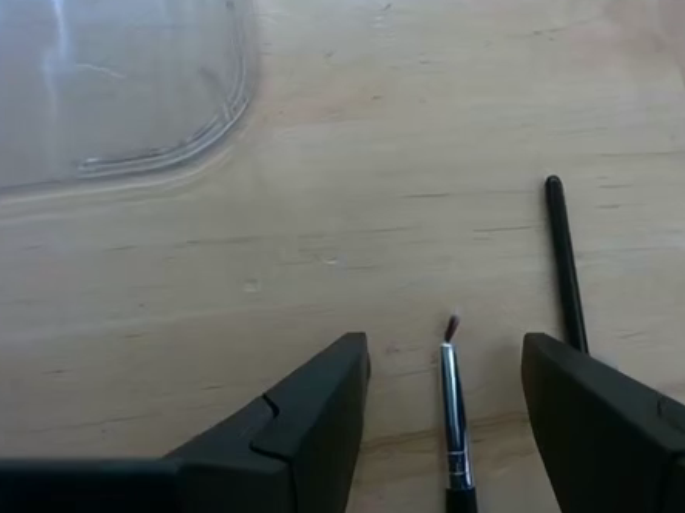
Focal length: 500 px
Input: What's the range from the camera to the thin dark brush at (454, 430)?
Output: The depth is 10.2 centimetres.
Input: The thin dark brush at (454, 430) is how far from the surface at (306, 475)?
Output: Close to 4.9 centimetres.
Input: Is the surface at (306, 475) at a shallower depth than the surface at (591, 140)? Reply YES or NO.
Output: YES
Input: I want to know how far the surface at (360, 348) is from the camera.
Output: Its depth is about 9.8 centimetres.
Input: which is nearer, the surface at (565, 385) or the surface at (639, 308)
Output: The surface at (565, 385) is nearer the lens.
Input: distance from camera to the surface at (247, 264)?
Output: It's roughly 11.2 centimetres from the lens.
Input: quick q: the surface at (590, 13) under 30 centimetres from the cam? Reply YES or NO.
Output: YES
